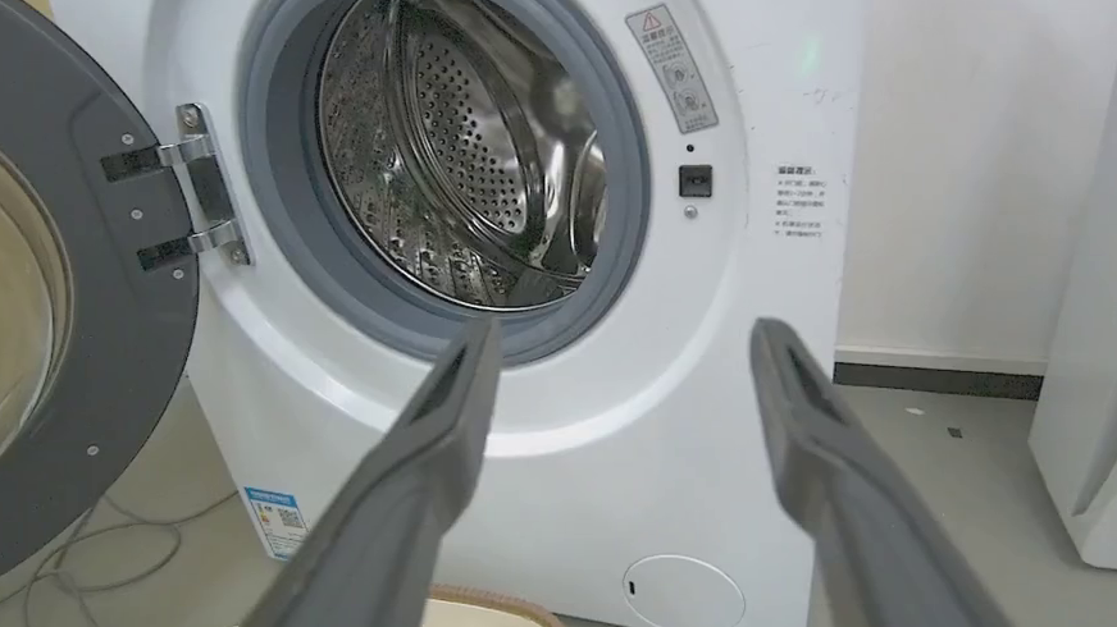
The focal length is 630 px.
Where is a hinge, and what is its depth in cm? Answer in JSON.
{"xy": [215, 232], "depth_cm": 53.2}
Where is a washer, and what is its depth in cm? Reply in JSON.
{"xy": [460, 85], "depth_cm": 82.7}
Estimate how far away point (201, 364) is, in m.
0.610
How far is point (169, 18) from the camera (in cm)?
46.7
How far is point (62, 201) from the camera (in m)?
0.431
